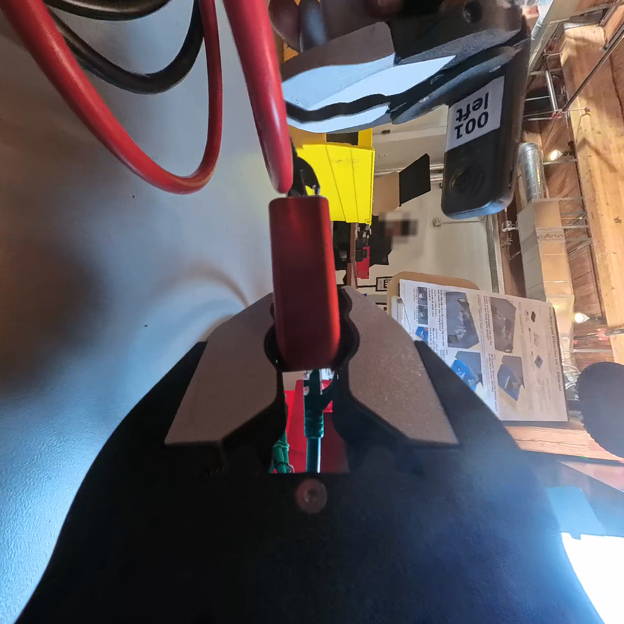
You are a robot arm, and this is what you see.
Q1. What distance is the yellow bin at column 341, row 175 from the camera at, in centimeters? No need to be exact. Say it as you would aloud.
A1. thirty-four centimetres

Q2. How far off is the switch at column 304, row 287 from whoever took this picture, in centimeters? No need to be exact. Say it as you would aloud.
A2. nine centimetres

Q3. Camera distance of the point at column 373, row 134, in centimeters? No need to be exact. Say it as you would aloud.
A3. four hundred seventy-four centimetres

